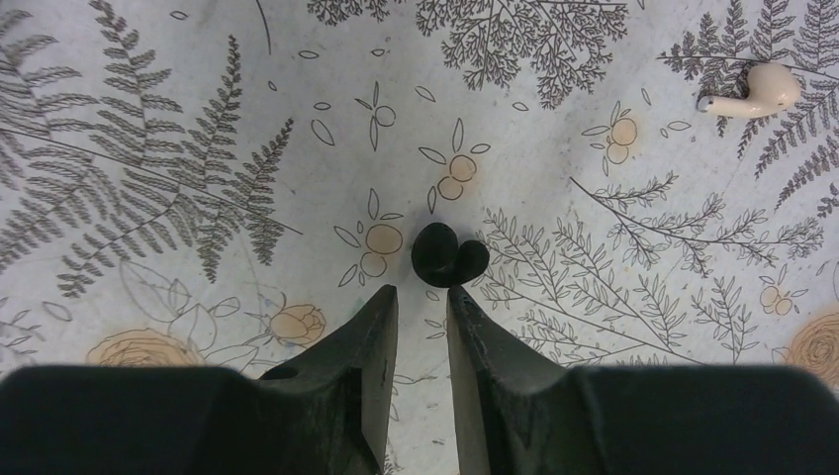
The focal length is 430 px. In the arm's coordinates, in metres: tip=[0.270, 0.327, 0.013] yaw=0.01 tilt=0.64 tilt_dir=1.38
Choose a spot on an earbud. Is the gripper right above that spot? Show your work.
Earbud: pixel (773, 83)
Going straight down, the gripper lands at: (418, 286)
Offset right in the image ~ 0.123 m
Offset up in the image ~ 0.071 m
Image right, in the arm's axes = (cos(yaw), sin(yaw)) = (cos(0.01), sin(0.01)) = (1.000, 0.010)
Image up, in the arm's axes = (-sin(yaw), cos(yaw)) = (-0.010, 1.000)
Move = offset right * image right + offset up * image up = 0.123 * (1.000, 0.010) + 0.071 * (-0.010, 1.000) = (0.122, 0.072) m
Goal = tip + move = (0.270, 0.327) + (0.122, 0.072) = (0.392, 0.399) m
Distance to move = sqrt(0.122**2 + 0.072**2) = 0.142 m
Lined up (within 0.02 m)? 0.142 >= 0.02, so no
